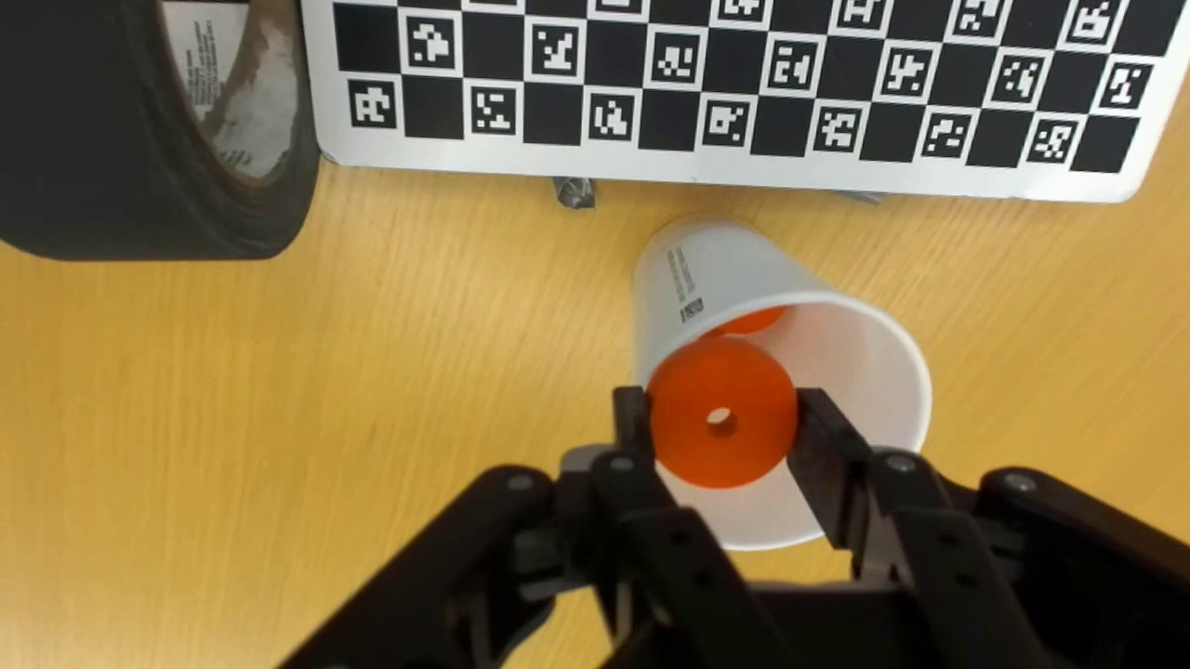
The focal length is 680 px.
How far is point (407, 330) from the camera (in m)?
0.289
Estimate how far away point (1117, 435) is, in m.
0.344
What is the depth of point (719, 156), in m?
0.241
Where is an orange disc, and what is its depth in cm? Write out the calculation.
Position in the image: (722, 372)
Endpoints: (716, 333), (731, 488)
Span in the image = sqrt((731 - 716)^2 + (488 - 333)^2) = 156 px
True span ≈ 3.8 cm
Depth = focal length * true span / span in the image = 680 * 3.8 / 156 = 16.6 cm
